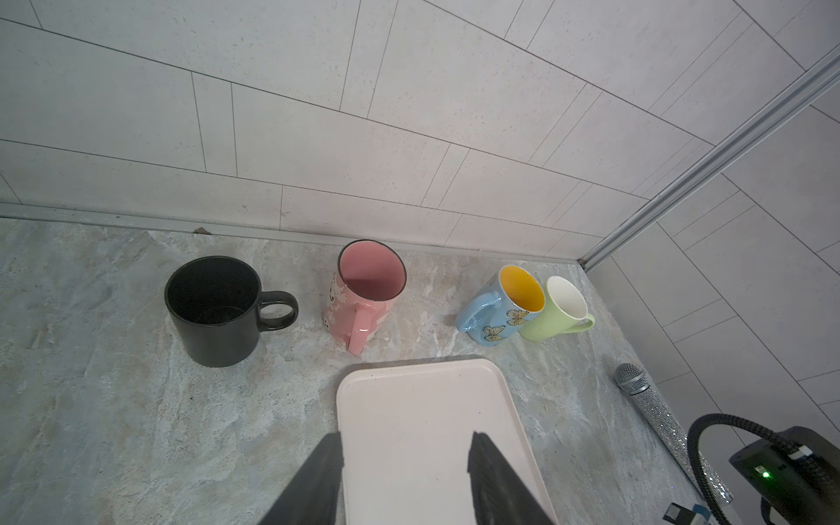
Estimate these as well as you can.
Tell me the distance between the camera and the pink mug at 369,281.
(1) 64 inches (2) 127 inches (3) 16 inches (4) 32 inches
3
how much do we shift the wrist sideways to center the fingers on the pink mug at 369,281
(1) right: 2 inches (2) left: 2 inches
2
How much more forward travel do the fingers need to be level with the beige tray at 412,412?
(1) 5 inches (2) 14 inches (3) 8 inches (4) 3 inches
3
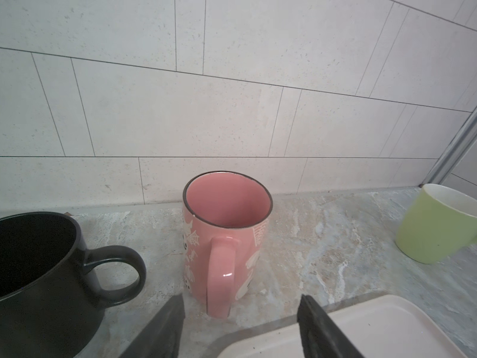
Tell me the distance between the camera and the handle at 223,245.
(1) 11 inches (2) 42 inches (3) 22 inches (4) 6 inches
4
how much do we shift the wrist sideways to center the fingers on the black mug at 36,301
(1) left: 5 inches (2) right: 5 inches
1
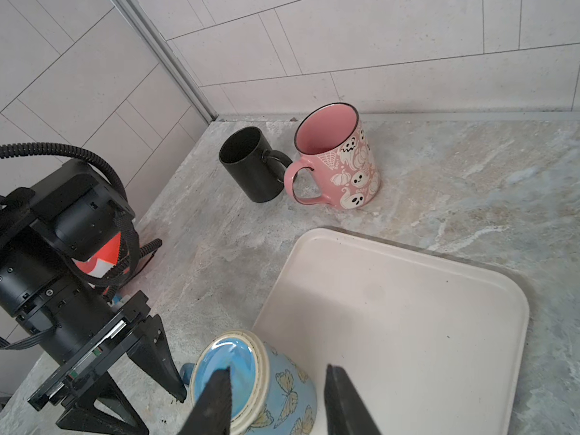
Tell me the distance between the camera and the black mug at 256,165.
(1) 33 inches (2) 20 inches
2
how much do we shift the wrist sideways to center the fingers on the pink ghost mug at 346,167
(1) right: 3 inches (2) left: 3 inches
1
